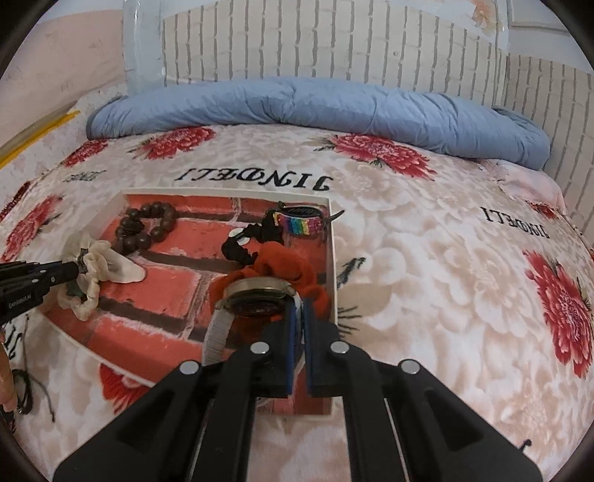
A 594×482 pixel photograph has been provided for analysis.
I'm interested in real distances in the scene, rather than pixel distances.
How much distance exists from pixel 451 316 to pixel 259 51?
119.4 cm

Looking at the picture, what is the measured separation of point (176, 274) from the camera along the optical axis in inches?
8.53

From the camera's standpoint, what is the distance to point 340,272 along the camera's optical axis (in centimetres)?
23.8

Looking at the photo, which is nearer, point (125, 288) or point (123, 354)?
point (123, 354)

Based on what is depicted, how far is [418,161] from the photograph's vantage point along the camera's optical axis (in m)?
0.490

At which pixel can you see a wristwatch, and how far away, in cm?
(256,293), 12.1 cm

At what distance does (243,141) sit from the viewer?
52.0cm

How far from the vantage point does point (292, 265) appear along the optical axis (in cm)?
18.5

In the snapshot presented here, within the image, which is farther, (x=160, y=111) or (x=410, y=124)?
(x=160, y=111)

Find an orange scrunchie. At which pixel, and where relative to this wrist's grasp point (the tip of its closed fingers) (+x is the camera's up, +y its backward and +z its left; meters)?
[278,267], offset (0.017, -0.052, 0.016)

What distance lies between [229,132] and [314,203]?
44.5cm

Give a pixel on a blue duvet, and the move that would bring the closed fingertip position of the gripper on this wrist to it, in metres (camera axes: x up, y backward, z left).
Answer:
(316, 103), offset (0.448, -0.454, -0.052)

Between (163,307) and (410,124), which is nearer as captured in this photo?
(163,307)

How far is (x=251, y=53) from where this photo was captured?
793mm

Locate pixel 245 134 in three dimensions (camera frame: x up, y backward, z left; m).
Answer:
(0.298, -0.562, 0.143)

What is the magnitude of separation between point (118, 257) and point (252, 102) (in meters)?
0.605

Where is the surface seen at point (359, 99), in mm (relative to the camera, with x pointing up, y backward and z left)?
(440, -580, -189)

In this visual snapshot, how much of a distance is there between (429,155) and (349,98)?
29.7 cm

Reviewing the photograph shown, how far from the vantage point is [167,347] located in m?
0.159

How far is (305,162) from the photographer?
42.1cm
